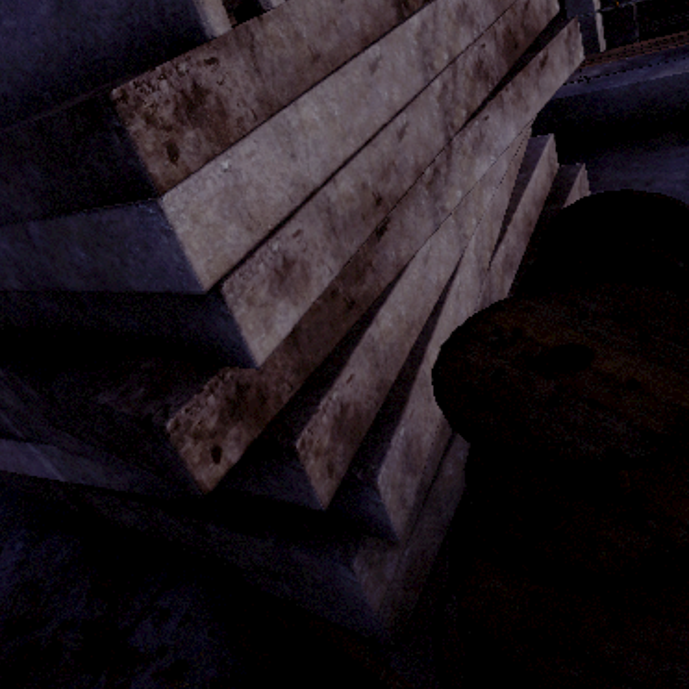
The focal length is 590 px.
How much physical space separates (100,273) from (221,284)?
19.2 inches

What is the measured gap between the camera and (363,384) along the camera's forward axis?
2338 millimetres

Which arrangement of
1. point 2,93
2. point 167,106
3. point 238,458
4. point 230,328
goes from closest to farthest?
1. point 167,106
2. point 230,328
3. point 238,458
4. point 2,93

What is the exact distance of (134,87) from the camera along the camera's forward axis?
55.7 inches

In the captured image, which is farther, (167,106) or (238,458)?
(238,458)

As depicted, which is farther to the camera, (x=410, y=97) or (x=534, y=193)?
(x=534, y=193)

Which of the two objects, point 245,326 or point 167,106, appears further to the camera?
point 245,326

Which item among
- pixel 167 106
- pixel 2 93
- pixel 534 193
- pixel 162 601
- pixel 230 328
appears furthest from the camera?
pixel 534 193

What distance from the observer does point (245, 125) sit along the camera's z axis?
1773 mm

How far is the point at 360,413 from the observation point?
232cm

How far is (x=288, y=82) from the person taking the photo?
76.3 inches

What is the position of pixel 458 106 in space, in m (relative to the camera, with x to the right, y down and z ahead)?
(0.56, -1.19, 2.96)

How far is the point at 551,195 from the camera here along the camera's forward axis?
15.6 ft

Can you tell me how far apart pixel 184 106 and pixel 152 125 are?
14 cm

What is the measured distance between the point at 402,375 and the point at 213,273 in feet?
3.77

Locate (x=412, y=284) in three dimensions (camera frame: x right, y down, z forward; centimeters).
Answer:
(29, -27, 270)

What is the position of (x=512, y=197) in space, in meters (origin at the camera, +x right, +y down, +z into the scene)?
(1.14, -1.03, 4.25)

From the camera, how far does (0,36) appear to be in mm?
1993

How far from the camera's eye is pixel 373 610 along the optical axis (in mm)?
2423

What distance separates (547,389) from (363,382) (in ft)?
2.14

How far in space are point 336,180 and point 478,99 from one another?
1478mm

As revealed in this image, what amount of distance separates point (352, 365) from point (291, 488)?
49 centimetres

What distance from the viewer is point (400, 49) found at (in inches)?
97.8
